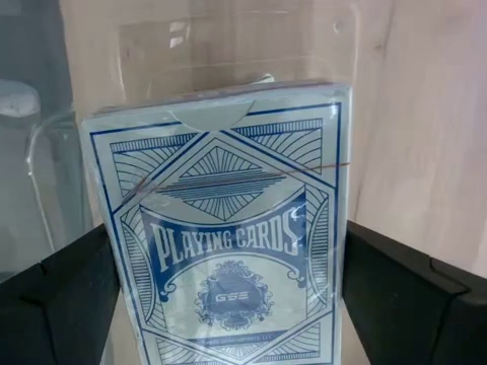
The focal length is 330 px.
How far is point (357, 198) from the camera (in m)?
0.220
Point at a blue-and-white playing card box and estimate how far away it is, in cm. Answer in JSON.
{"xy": [217, 165], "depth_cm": 8.2}
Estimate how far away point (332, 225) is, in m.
0.089
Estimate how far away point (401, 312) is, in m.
0.077
